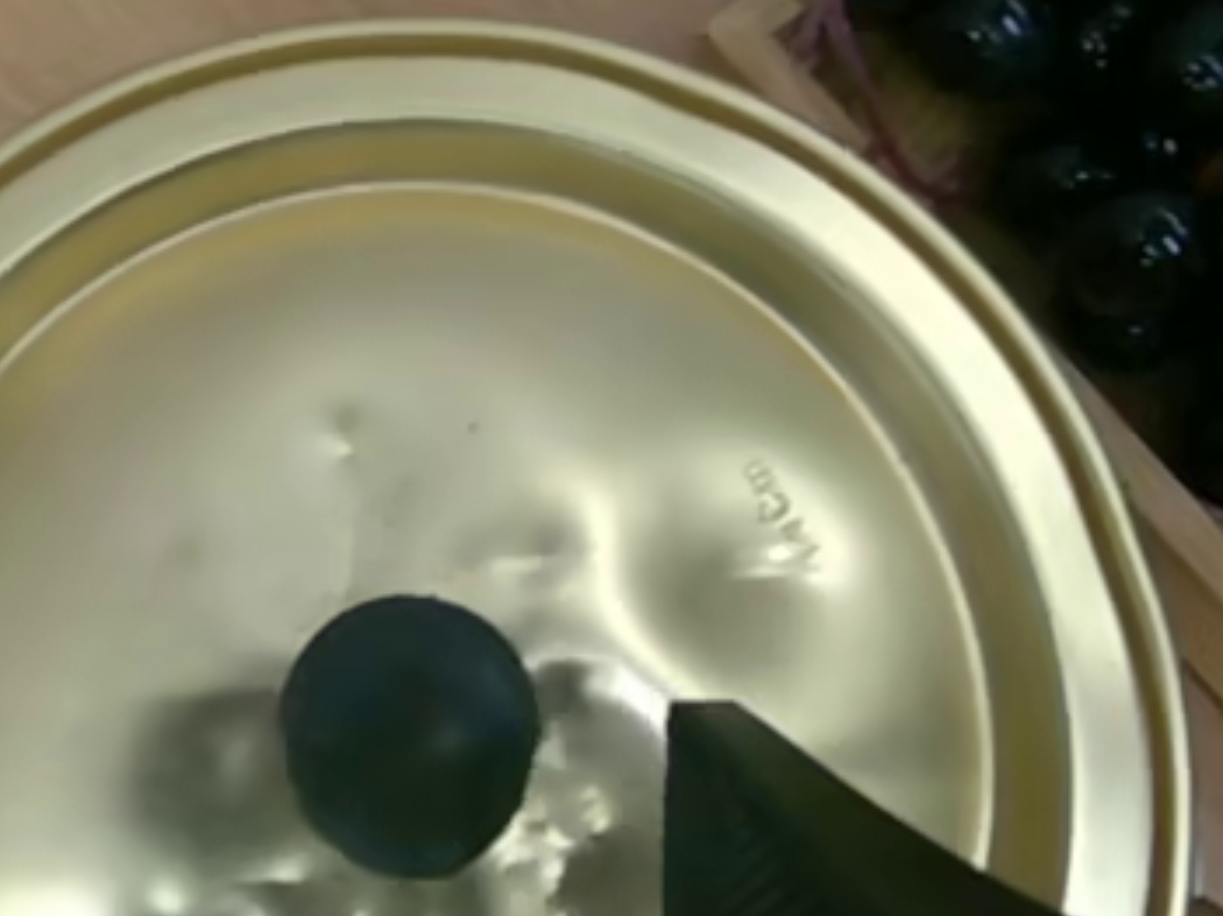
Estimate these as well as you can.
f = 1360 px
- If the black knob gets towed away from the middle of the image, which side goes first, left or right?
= left
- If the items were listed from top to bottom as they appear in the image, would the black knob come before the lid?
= no
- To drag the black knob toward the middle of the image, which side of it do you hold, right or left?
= right
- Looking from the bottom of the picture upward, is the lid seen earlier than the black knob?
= no
